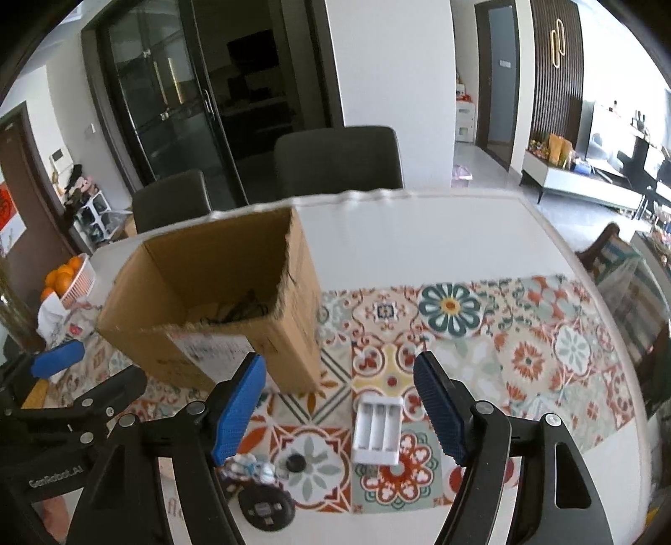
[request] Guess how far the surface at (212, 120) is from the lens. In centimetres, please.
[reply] 115 centimetres
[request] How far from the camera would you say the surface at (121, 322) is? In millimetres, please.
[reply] 230 millimetres
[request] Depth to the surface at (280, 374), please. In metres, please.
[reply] 0.23 metres
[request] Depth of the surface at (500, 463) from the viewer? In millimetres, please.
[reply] 44 millimetres
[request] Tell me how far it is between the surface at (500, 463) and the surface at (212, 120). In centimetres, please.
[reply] 170 centimetres
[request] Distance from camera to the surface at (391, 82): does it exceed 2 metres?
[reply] nope
